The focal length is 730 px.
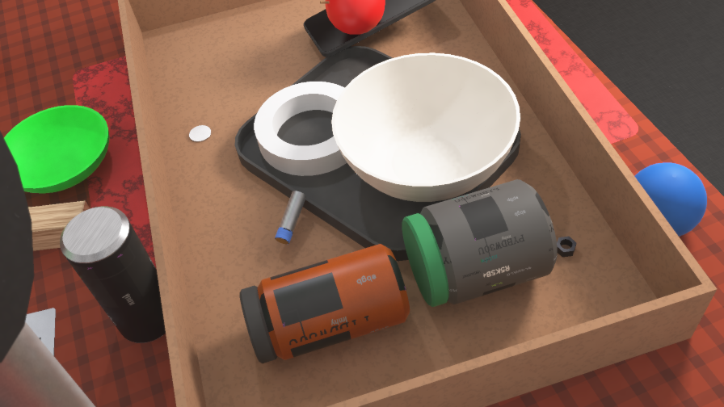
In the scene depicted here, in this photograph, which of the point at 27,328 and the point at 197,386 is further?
the point at 197,386

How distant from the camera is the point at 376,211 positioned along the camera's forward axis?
702 millimetres

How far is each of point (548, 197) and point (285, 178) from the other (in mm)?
259

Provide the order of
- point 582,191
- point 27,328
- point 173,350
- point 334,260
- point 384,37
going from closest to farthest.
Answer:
point 27,328 → point 173,350 → point 334,260 → point 582,191 → point 384,37

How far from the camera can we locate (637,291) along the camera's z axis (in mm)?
624

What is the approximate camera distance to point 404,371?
599 mm

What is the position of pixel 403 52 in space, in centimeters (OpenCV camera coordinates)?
(4.8, -17.4, 84.6)

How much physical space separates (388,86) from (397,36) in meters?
0.145

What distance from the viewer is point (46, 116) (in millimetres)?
801

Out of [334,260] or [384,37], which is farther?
[384,37]

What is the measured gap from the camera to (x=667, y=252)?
0.580 meters

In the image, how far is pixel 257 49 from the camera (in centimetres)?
87.5

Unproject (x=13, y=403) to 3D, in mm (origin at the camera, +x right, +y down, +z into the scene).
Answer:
(-114, 65, 239)

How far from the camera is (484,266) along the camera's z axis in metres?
0.578

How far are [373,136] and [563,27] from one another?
120.2 centimetres

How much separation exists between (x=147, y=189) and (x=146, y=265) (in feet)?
0.306

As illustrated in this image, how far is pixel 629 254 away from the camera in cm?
64.5
